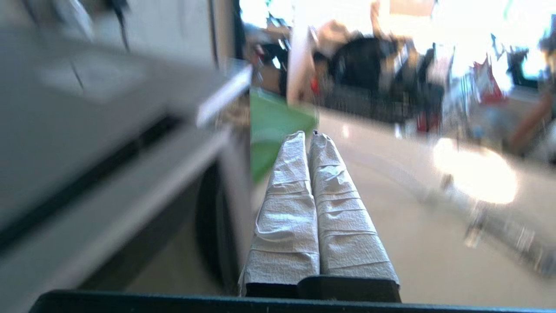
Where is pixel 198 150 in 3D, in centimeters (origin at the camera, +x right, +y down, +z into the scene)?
(-5.2, -0.5, 18.0)

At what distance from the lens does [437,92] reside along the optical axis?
40.84 inches

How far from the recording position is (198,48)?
76.9 centimetres

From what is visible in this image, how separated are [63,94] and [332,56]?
3.713 ft

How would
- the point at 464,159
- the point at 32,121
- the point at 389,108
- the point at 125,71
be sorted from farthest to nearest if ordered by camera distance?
1. the point at 389,108
2. the point at 464,159
3. the point at 125,71
4. the point at 32,121

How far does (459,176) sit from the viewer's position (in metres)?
0.587

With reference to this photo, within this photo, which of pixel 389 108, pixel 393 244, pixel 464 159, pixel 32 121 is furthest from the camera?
pixel 389 108

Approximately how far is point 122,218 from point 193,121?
8.4 cm

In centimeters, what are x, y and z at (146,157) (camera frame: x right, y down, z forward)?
(-8.0, -0.1, 16.7)

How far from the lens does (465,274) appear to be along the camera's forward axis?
0.425 m

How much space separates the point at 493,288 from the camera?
16.11 inches

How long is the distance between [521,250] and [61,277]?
0.606 meters

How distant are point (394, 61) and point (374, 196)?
2.448ft

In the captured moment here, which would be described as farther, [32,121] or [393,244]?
[393,244]

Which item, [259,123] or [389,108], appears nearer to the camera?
[259,123]

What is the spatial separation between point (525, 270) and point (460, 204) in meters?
0.137

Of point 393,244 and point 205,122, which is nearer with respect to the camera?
point 205,122

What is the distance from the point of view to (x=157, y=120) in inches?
7.68

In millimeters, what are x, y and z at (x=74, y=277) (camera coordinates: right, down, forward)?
(-87, 50, 117)

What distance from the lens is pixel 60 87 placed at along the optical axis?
23.1cm

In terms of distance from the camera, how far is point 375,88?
114.0 centimetres

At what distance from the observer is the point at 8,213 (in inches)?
5.02

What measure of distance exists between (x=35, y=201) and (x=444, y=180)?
0.633 metres
